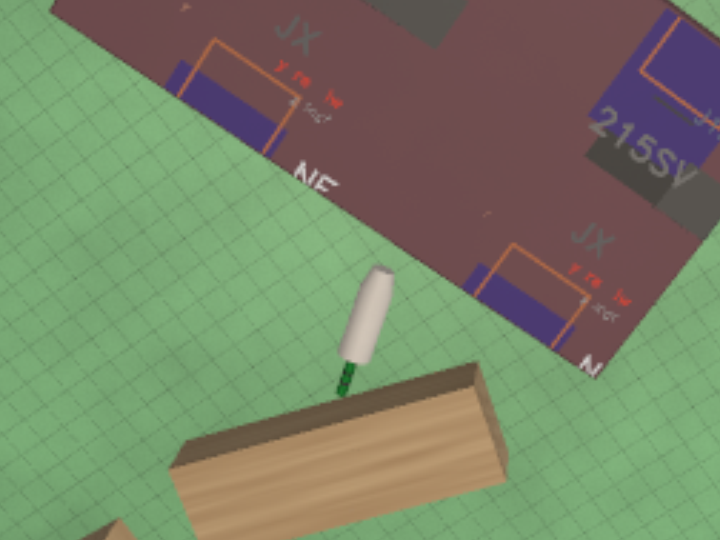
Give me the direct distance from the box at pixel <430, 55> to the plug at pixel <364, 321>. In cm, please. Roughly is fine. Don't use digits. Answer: Nine centimetres.
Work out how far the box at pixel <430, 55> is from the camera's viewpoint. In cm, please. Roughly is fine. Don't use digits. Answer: Thirty-eight centimetres.
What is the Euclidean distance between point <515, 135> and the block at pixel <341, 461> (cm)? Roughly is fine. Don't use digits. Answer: Twelve centimetres.
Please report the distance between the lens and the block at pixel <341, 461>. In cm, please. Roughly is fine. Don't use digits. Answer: Forty-three centimetres.
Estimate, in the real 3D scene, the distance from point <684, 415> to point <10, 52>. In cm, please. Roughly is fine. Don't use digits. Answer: Twenty-three centimetres.
